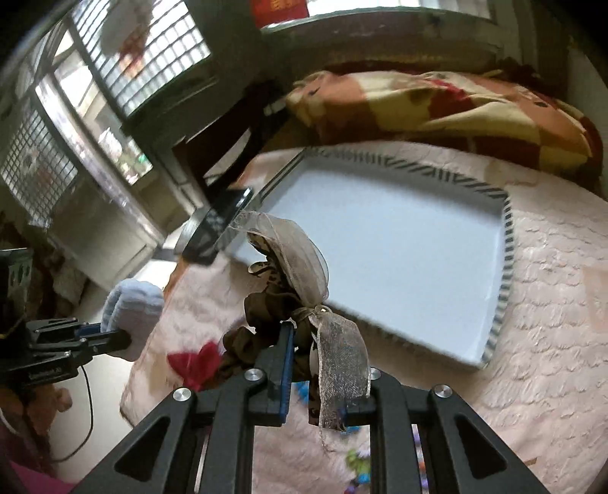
In the comparison between the spot at <156, 103> and the spot at <434, 371>, the closer to the camera is the spot at <434, 371>.
The estimated depth of the spot at <299, 139> from the camera is 47.8 centimetres.
Of the spot at <245, 260> and the spot at <281, 176>, the lower depth value goes to the spot at <245, 260>.
The direct distance between the spot at <199, 225> and the spot at <337, 401> works out to 38.3 centimetres.
The distance of the spot at <299, 139> from the spot at <156, 103> is about 72.3 centimetres.
When the spot at <337, 401> and the spot at <199, 225> are compared by camera distance, the farther is the spot at <199, 225>.
The real-world distance between the spot at <281, 176> and the spot at <245, 260> is approximately 15.2 centimetres.
